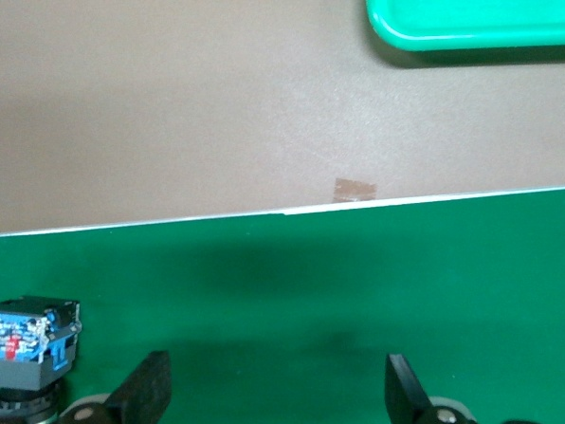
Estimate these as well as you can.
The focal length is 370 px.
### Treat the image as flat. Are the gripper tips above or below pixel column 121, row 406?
The gripper tips appear above pixel column 121, row 406 in the image.

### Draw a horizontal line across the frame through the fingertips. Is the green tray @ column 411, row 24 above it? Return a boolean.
True.

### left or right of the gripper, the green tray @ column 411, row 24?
Hmm, right.

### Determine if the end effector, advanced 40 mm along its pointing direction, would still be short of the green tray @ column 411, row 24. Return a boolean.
True

